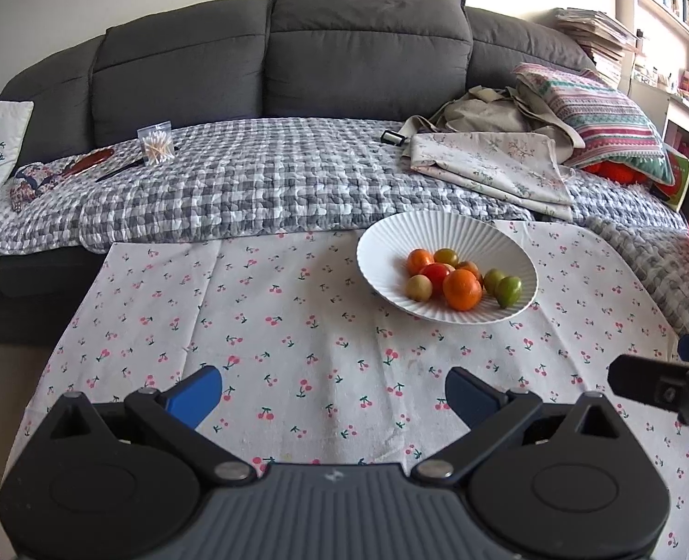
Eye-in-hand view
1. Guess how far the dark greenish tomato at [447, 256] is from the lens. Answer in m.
around 0.406 meters
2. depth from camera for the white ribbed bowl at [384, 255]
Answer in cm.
around 41.0 centimeters
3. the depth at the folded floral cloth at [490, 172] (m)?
around 0.554 meters
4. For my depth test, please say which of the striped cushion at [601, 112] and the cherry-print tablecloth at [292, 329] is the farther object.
the striped cushion
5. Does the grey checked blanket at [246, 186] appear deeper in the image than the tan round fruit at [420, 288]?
yes
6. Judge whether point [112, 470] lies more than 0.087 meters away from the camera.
no
